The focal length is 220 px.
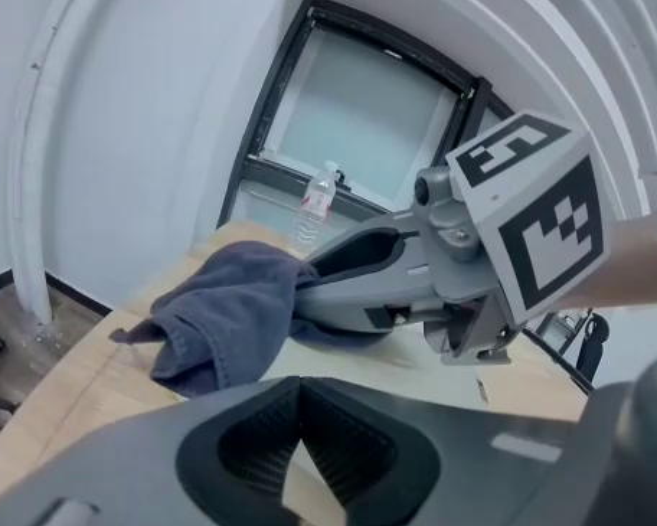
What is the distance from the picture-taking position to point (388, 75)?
33.92 inches

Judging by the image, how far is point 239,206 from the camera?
98.3cm

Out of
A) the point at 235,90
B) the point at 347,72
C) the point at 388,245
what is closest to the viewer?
the point at 388,245

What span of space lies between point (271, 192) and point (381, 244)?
3.037 ft

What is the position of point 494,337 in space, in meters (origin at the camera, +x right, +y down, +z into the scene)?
(0.090, 0.039, 0.101)

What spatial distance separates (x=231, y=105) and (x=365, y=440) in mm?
821

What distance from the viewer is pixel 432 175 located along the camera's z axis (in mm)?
120

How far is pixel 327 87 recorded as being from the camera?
2.810 ft

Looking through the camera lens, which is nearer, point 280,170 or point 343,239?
point 343,239

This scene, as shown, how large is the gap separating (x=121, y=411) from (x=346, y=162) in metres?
1.095

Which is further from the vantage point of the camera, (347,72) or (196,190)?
(347,72)

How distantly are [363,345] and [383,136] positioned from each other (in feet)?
3.541

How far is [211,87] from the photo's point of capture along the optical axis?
0.513 metres

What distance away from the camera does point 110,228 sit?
2.048 ft

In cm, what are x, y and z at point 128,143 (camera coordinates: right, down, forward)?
(-69.5, -44.4, 53.4)

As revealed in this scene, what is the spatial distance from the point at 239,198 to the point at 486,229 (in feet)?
3.474

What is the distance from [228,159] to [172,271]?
2.206 ft

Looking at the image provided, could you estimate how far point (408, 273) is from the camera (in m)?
0.118

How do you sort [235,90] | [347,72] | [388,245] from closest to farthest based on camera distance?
[388,245] → [235,90] → [347,72]

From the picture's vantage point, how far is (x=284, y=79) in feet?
2.524

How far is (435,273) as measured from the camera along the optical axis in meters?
0.107

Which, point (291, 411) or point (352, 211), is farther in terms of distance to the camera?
point (352, 211)

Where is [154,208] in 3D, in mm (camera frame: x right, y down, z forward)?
(-614, -205, 627)
